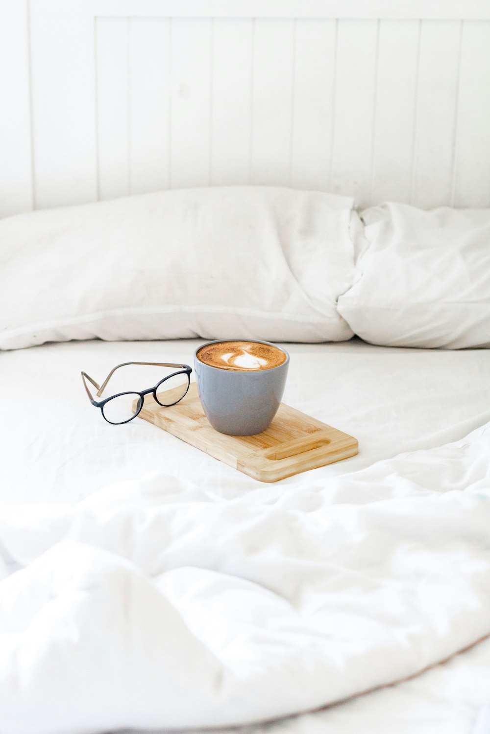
Of the eyeglasses and the point at [295, 595], the one farther from the camera is the eyeglasses.
The estimated depth of the bamboo cutting board from the camera is 1127 mm.
From the viewpoint of this photo, the eyeglass frame is 1202 mm away.
The camera sees the gray ceramic mug at a depth of 1124 mm.
